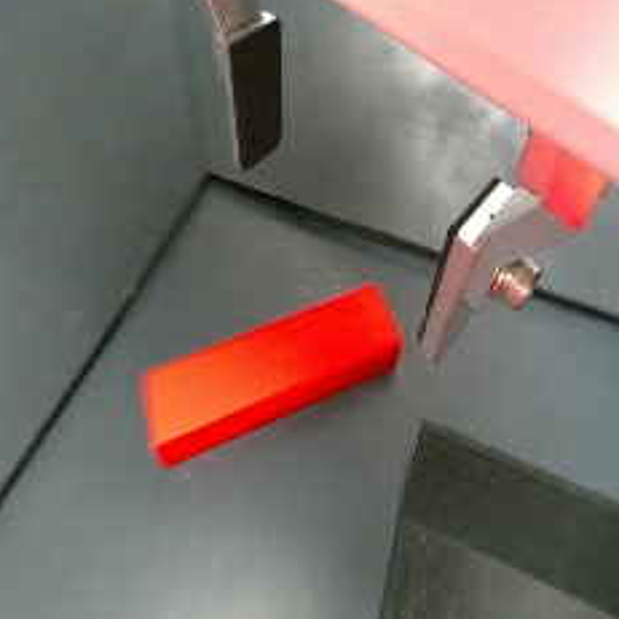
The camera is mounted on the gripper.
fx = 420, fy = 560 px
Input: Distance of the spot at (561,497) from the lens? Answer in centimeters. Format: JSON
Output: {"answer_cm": 19.8}
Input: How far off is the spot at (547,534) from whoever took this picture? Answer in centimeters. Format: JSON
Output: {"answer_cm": 20.2}
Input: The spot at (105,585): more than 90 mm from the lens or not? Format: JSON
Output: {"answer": true}
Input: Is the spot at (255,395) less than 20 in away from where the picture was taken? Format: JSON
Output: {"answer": true}
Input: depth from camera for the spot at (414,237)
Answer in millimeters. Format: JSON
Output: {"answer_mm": 310}
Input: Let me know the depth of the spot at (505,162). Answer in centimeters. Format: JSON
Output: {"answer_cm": 29.2}
